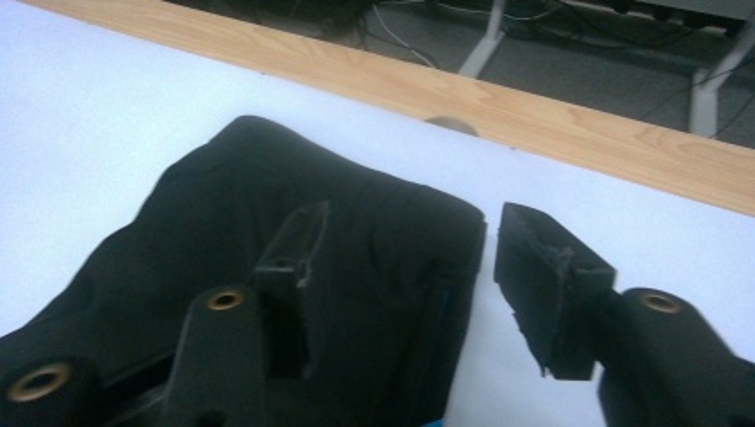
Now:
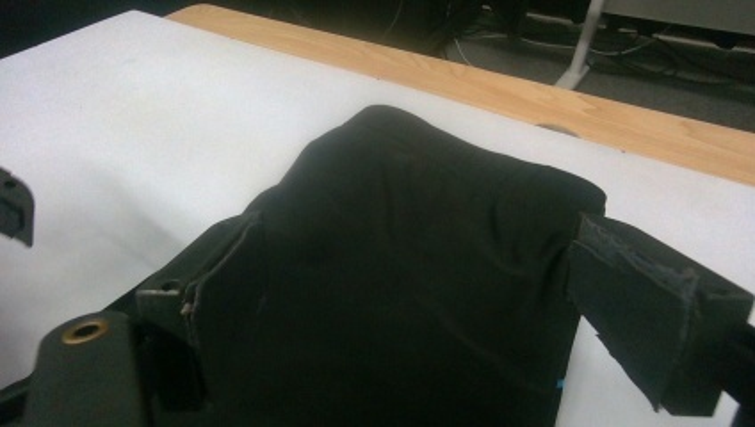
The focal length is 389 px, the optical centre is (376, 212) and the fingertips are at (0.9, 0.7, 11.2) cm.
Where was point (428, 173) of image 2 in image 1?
[300, 198]
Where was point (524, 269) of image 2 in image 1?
[404, 299]
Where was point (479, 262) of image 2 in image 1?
[360, 295]
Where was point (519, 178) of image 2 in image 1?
[397, 199]
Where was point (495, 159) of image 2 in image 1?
[374, 177]
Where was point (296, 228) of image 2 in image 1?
[149, 277]
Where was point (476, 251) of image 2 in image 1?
[356, 283]
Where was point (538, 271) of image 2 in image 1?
[418, 300]
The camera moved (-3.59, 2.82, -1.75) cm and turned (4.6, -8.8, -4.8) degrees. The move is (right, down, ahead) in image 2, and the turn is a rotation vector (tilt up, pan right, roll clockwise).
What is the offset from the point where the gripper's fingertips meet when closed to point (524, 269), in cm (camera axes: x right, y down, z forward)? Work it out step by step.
Same point in image 1: (404, 299)
Lens distortion: small
With the camera's turn undone = (404, 299) rotated by (-4.6, 8.8, 4.8) degrees = (457, 340)
Parallax in y = 340 - 269 = 71 px
Pixels from centre = 340 - 212 = 128 px
Depth = (focal length * move down - pixels from centre * move ahead) / parallax = (389 * 2.82 - 128 * (-1.75)) / 71 = (1096.98 - (-224)) / 71 = 1320.98 / 71 = 18.6 cm
Right of the camera = (x - centre x) * depth / focal length = (524 - 376) * 18.6 / 389 = 7.1 cm
Down from the camera = (y - centre y) * depth / focal length = (269 - 212) * 18.6 / 389 = 2.7 cm
From the fingertips = (right, down, depth) - fingertips = (7.1, 2.7, 18.6) - (0.9, 0.7, 11.2) = (6.2, 2.0, 7.4) cm
If I closed now, would that point be between the fingertips? no
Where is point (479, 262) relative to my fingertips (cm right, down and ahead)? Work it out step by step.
Same point in image 1: (360, 295)
Lens distortion: small
With the camera's turn undone = (360, 295) rotated by (-4.6, 8.8, 4.8) degrees = (412, 330)
Parallax in y = 330 - 262 = 68 px
Pixels from centre = 330 - 212 = 118 px
Depth = (focal length * move down - pixels from centre * move ahead) / parallax = (389 * 2.82 - 118 * (-1.75)) / 68 = (1096.98 - (-206.5)) / 68 = 1303.48 / 68 = 19.2 cm
Right of the camera = (x - centre x) * depth / focal length = (479 - 376) * 19.2 / 389 = 5.1 cm
Down from the camera = (y - centre y) * depth / focal length = (262 - 212) * 19.2 / 389 = 2.5 cm
From the fingertips = (right, down, depth) - fingertips = (5.1, 2.5, 19.2) - (0.9, 0.7, 11.2) = (4.2, 1.8, 8.0) cm
If I closed now, would that point be between the fingertips? no
